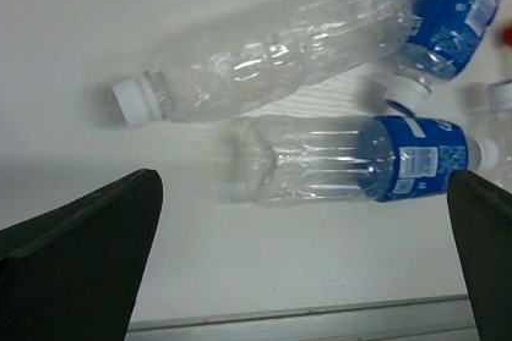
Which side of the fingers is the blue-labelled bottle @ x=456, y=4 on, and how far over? right: 10.7 centimetres
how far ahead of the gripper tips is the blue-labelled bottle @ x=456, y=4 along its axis around 21.6 centimetres
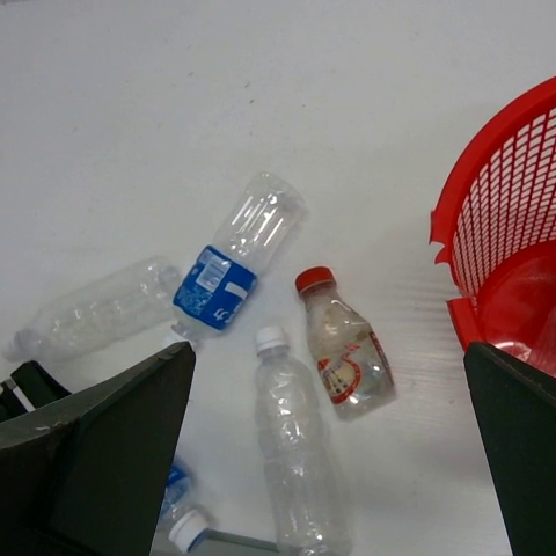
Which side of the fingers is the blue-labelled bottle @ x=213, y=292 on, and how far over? left: 11.2 centimetres
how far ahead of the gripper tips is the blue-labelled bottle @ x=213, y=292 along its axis around 20.5 centimetres
